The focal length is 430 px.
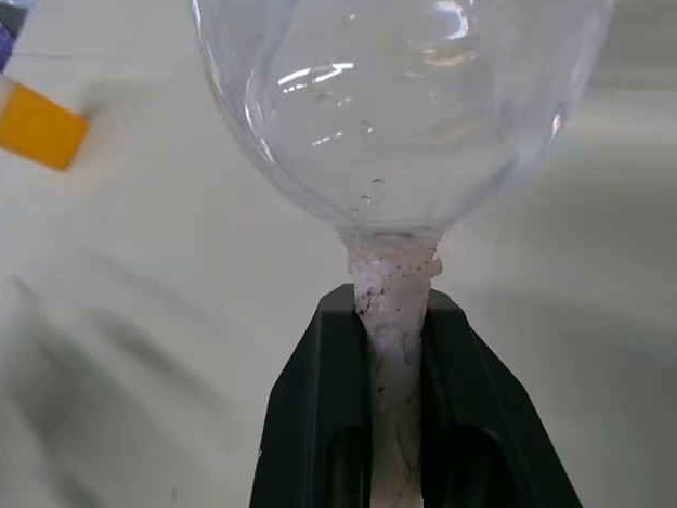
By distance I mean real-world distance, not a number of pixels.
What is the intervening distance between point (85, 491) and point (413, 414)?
231 millimetres

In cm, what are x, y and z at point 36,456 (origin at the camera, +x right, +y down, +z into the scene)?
(-18.0, 12.1, 25.1)

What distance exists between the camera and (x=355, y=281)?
77 mm

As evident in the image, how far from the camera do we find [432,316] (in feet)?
0.251

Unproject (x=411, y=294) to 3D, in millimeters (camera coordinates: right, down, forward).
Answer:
(12, 7, 74)

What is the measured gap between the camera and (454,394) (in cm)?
6.2

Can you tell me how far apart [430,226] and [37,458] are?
289mm

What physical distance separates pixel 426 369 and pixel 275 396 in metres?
0.025

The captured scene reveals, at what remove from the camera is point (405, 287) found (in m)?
0.074

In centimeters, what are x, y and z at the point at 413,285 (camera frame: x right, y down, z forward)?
(1.3, 0.5, 7.5)

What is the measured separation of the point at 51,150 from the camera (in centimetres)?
35.3

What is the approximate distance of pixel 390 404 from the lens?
0.071m

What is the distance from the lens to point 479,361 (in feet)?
0.224

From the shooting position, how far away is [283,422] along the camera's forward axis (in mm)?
61

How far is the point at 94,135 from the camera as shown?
1.152ft

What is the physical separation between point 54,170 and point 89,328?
0.573 ft
